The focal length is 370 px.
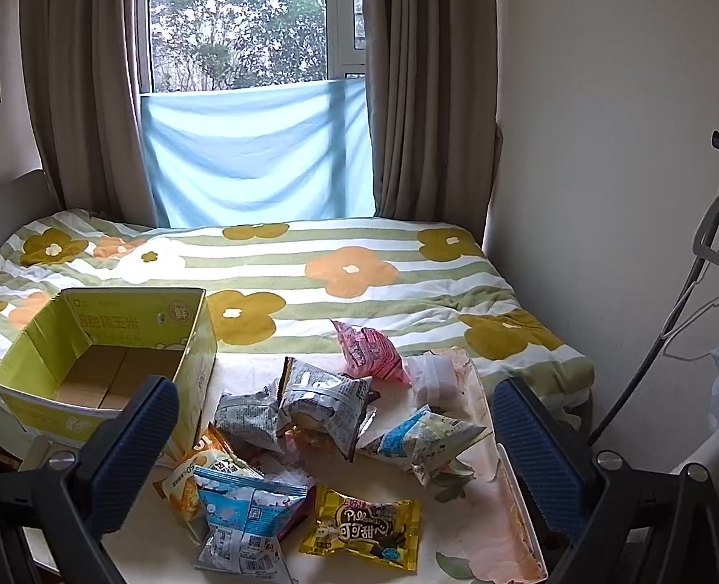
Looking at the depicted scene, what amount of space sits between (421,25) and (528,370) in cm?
129.7

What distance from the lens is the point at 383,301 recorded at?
1041 mm

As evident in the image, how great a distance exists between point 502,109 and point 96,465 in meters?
1.587

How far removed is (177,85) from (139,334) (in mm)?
1381

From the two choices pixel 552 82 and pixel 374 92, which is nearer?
pixel 552 82

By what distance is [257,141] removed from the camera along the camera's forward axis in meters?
1.528

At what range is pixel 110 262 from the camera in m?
1.167

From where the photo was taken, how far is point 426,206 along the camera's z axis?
1588 millimetres

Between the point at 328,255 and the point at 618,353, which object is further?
the point at 328,255

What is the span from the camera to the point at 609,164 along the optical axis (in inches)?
29.24

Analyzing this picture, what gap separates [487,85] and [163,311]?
1.411 m

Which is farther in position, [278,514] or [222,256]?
[222,256]

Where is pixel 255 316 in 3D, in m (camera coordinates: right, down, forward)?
(-0.274, 0.067, 0.962)

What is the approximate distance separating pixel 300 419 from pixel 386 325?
55.6 cm

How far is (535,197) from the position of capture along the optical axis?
1149 mm

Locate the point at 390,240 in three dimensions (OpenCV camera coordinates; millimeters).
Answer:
(112, -185, 1333)

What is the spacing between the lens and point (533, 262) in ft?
3.918

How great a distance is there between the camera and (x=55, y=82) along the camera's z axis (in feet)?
3.359

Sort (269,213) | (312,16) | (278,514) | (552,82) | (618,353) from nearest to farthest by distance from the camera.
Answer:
(278,514), (618,353), (552,82), (312,16), (269,213)

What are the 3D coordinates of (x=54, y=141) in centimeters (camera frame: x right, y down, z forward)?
(-140.3, -68.7, 117.8)

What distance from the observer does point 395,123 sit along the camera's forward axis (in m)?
1.378

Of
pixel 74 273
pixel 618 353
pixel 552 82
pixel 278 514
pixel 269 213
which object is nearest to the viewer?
pixel 278 514

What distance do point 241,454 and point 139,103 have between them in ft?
5.176
